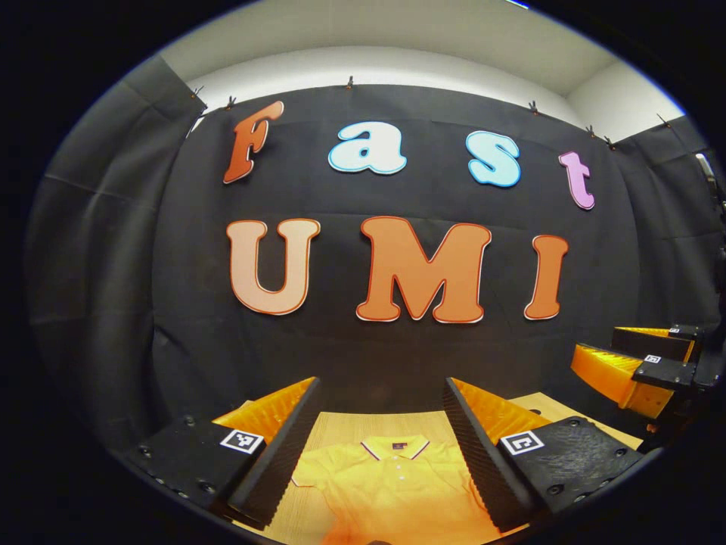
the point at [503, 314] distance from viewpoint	62.4 cm
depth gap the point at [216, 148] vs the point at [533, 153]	9.7 cm
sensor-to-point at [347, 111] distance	70.2 cm
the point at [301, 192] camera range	67.1 cm
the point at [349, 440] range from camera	53.7 cm
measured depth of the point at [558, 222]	60.4 cm
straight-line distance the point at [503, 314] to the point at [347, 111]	94.9 cm
